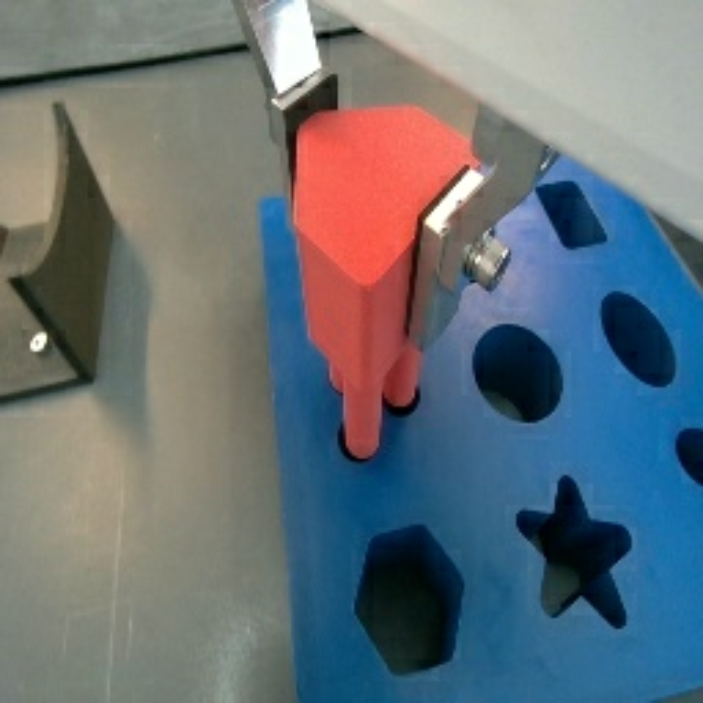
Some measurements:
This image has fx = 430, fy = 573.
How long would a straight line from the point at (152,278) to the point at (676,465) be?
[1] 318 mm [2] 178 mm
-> [1] 318 mm
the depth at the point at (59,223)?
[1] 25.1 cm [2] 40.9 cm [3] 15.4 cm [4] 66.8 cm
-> [1] 25.1 cm
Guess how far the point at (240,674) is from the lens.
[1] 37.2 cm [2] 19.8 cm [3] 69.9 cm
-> [2] 19.8 cm
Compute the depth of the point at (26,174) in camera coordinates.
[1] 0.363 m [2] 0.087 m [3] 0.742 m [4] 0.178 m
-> [1] 0.363 m
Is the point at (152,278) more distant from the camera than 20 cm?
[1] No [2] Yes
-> [2] Yes
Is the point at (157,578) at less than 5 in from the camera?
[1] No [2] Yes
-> [1] No
